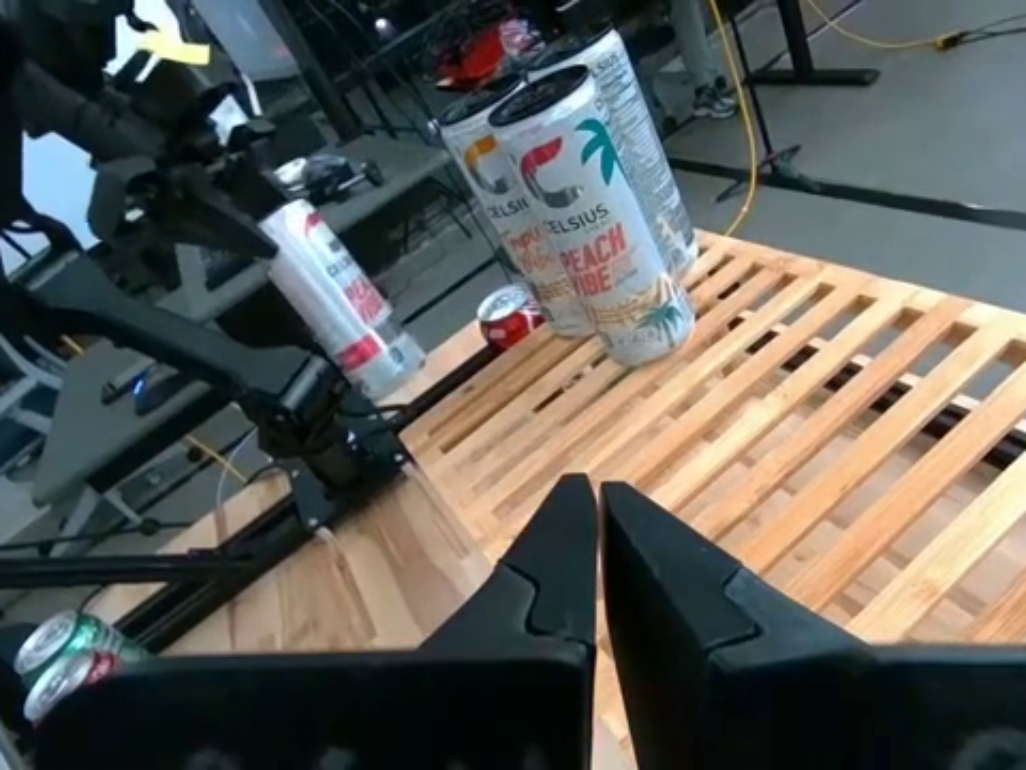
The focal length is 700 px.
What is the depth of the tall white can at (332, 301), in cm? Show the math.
True size ≈ 6.0 cm
Edge pixels: (305, 323), (366, 276)
Size in pixels = √((366 - 305)² + (323 - 276)²) = 77 px
Distance = focal length · true size / size in pixels = 700 · 6.0 / 77 = 54.5 cm
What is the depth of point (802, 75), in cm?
315.5
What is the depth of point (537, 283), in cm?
43.7
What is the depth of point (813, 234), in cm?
227.1
